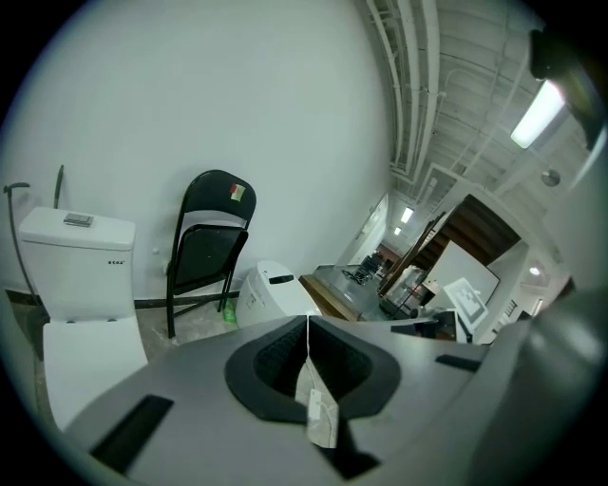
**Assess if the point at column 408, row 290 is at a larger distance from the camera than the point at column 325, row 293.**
Yes.

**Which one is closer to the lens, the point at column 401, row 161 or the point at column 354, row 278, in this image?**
The point at column 401, row 161.

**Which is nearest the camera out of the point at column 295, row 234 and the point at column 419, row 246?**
The point at column 295, row 234.

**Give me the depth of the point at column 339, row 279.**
Roughly 2.85 m.

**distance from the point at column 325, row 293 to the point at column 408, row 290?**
Roughly 1.78 m.

